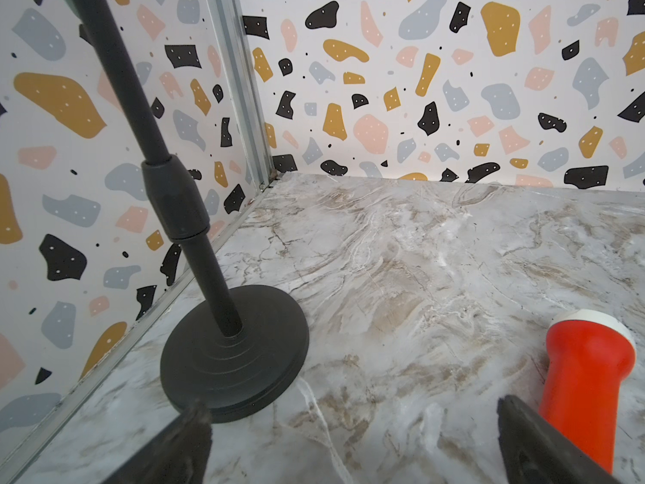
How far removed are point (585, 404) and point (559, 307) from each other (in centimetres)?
11.1

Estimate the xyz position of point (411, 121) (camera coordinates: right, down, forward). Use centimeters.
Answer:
(14.5, -17.9, 45.3)

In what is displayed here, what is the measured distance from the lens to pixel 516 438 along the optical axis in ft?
0.252

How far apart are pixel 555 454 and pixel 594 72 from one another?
0.487 m

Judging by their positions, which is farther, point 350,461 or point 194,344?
point 194,344

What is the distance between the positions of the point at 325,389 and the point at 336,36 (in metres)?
0.438

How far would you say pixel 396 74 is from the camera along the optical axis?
1.398 feet

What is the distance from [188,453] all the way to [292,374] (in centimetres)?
14.1

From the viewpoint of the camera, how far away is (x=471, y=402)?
18.7 cm

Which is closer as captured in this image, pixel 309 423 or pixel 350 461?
pixel 350 461

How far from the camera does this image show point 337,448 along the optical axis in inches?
7.08

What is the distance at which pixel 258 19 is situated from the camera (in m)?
0.450

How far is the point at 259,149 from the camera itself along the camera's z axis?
20.60 inches

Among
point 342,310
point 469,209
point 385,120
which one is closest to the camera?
point 342,310

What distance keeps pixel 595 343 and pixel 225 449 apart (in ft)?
0.808

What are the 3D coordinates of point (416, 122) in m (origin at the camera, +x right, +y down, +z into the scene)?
(0.151, -0.178, 0.452)

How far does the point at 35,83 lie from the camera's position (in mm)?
265

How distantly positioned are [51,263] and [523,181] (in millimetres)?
596

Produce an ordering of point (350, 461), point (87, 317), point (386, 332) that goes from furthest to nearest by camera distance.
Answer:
1. point (87, 317)
2. point (386, 332)
3. point (350, 461)

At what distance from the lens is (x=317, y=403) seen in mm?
204

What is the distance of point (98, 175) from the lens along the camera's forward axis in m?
0.312

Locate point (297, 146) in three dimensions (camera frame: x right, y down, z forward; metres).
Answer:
(-0.042, -0.163, 0.540)

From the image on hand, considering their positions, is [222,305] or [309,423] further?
[222,305]
